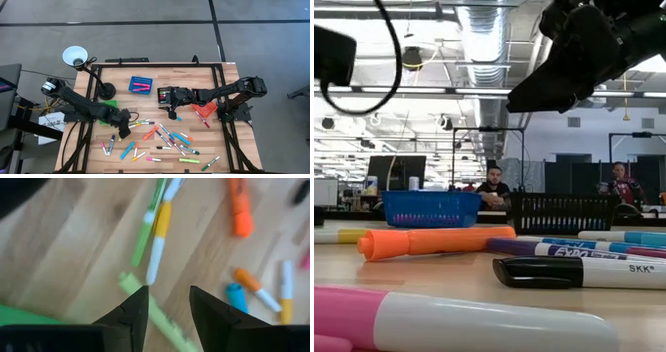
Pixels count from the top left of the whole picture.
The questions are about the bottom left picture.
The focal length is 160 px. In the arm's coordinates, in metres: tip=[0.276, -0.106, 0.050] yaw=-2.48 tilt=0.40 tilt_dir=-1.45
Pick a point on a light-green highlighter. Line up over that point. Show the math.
Light-green highlighter: pixel (152, 311)
Where the gripper would land: (153, 283)
Gap right in the picture ~ -0.002 m
Gap up in the picture ~ -0.029 m
Picture right, in the arm's axes = (cos(yaw), sin(yaw)) = (cos(-2.48), sin(-2.48)) = (-0.789, -0.614)
Picture up, in the arm's axes = (-sin(yaw), cos(yaw)) = (0.614, -0.789)
Move = gap right * picture right + gap up * picture up = -0.002 * (-0.789, -0.614) + (-0.029) * (0.614, -0.789) = (-0.016, 0.024) m
Target = tip + move = (0.276, -0.106) + (-0.016, 0.024) = (0.260, -0.082) m
Length of the move = sqrt((-0.016)**2 + 0.024**2) = 0.029 m
Already lined up (within 0.02 m)? 0.029 >= 0.02, so no
